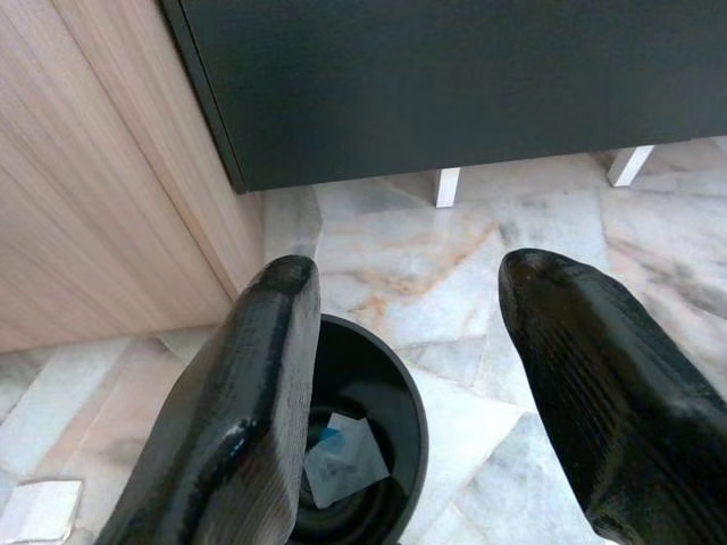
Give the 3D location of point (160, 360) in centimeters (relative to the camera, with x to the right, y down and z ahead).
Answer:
(-35.7, 17.1, 83.3)

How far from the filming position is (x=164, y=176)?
1.544 feet

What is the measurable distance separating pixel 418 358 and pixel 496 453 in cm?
19.7

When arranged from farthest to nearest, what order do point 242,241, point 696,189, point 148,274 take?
point 696,189
point 242,241
point 148,274

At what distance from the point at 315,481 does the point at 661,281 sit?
72.6 centimetres

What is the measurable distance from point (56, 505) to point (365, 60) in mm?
791

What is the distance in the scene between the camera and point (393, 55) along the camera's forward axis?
56.5cm

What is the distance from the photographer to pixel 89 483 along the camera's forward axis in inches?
28.88

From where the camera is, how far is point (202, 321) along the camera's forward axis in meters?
0.76

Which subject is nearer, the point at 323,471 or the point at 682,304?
the point at 323,471

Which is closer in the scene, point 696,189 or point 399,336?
point 399,336

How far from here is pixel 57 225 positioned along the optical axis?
514 mm

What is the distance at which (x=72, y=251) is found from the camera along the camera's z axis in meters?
0.56

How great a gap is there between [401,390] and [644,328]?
489mm

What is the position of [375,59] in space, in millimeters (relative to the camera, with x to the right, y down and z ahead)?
(22, -255, 566)

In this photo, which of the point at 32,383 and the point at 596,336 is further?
the point at 32,383

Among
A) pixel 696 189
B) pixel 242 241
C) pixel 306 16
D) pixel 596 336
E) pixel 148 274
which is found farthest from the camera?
pixel 696 189

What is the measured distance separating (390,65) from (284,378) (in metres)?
0.58

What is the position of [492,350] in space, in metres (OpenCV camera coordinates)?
(0.237, 0.148, 0.810)

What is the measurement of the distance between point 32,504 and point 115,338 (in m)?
0.27

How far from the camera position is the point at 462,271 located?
89.3cm

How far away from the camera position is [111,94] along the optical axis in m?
0.39

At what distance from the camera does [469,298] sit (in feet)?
2.83
